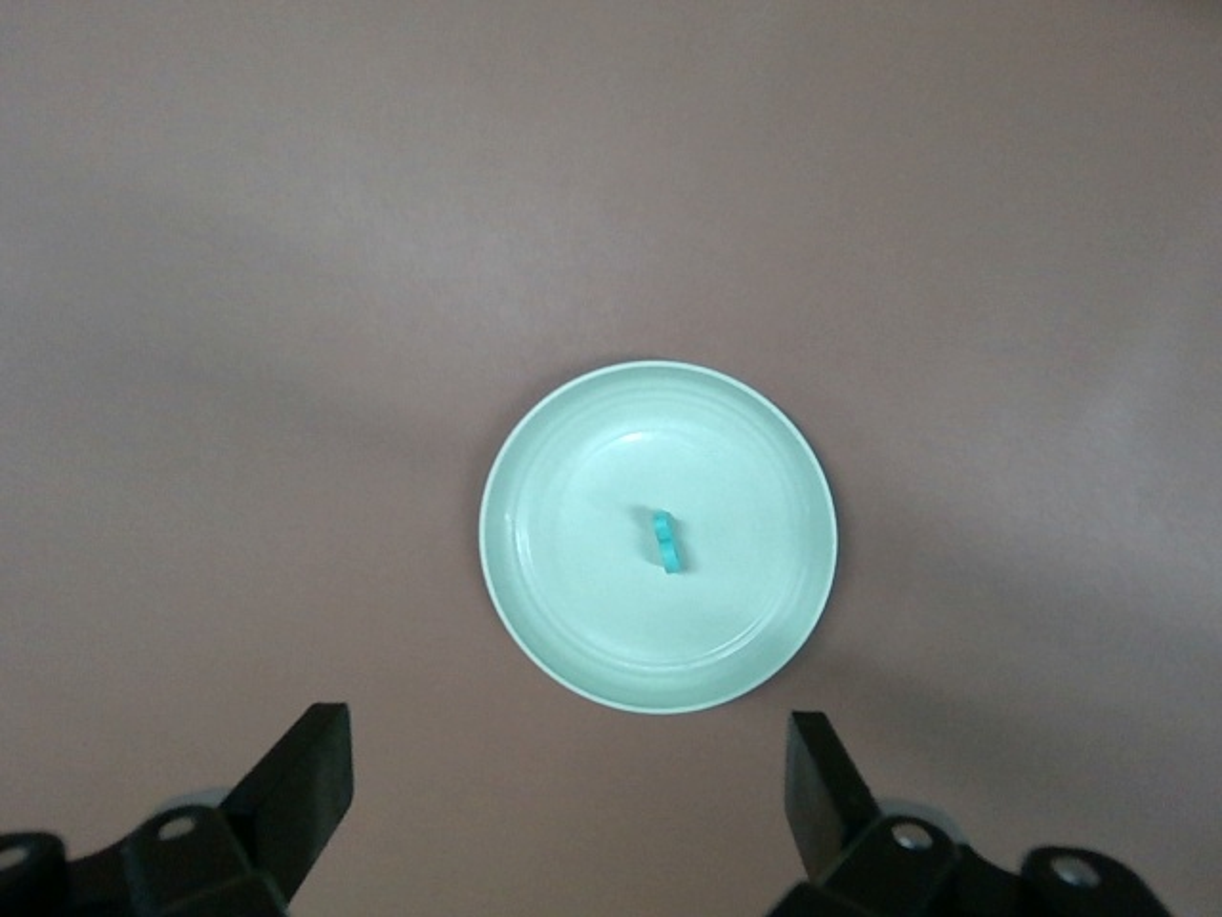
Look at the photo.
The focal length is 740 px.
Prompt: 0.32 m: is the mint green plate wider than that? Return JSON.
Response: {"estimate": false}

